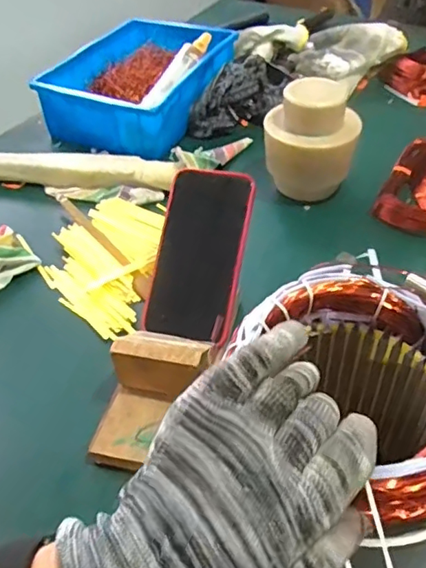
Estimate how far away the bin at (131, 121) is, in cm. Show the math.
Opposite edges: (29, 83), (209, 83)
Physical size ≈ 27.3 cm
Apparent size = 209 - 29 = 180 px
Focal length ≈ 550 px
Distance = focal length · physical size / apparent size = 550 · 27.3 / 180 = 83.4 cm
